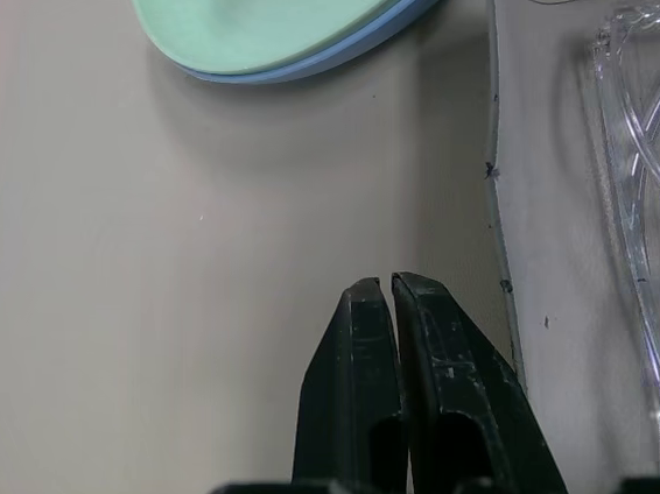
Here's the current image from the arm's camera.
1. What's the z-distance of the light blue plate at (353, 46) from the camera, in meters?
Its depth is about 0.152 m.
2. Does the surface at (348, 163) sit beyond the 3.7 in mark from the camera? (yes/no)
Yes
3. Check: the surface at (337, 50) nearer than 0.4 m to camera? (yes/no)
Yes
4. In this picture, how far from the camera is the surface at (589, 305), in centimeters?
11.4 cm.
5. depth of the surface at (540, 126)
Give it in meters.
0.125 m, roughly.
